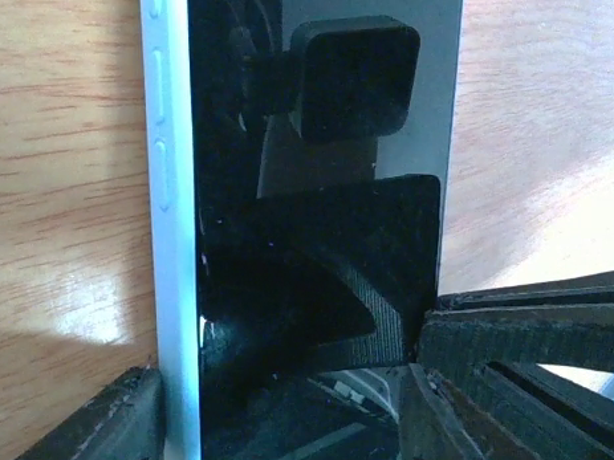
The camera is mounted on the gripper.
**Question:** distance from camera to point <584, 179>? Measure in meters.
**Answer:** 0.243

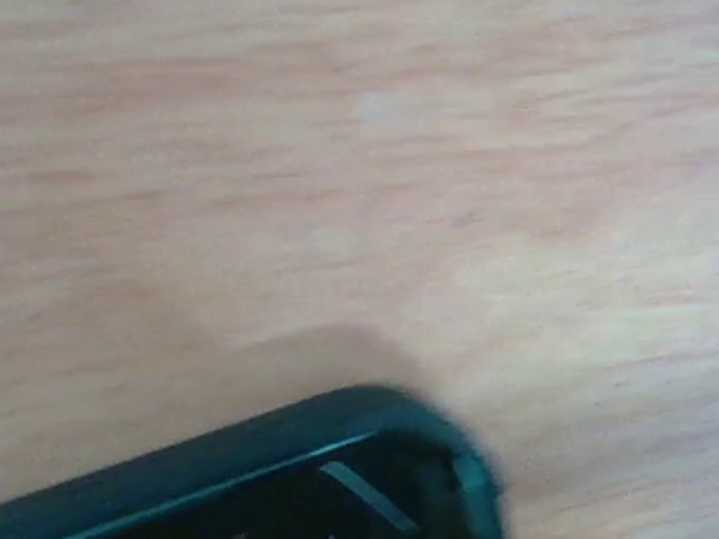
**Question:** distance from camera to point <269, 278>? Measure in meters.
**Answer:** 0.094

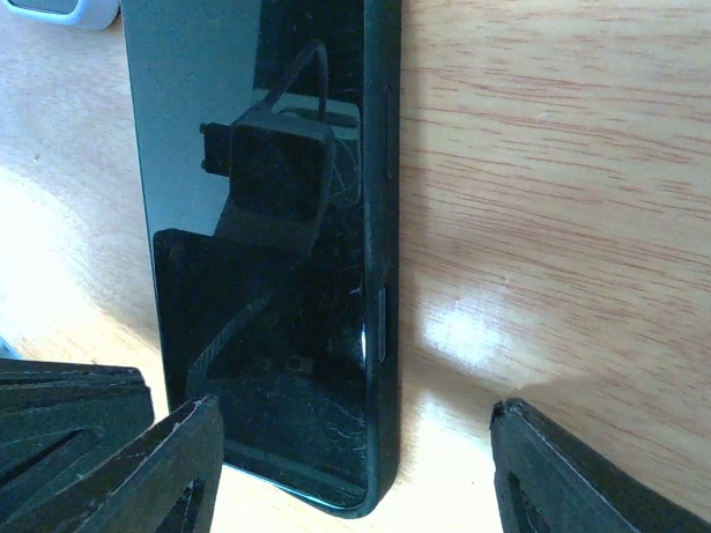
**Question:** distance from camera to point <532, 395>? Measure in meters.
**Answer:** 0.092

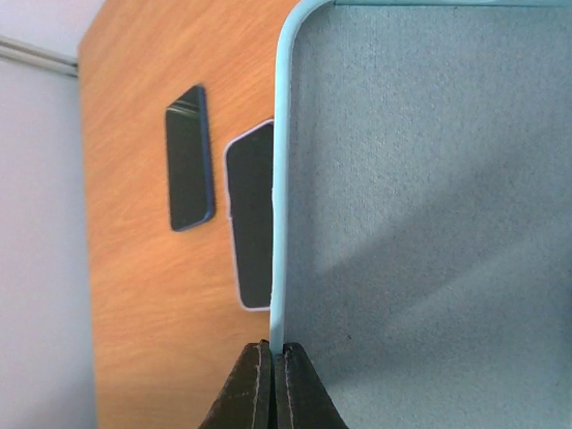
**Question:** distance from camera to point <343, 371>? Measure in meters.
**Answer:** 0.097

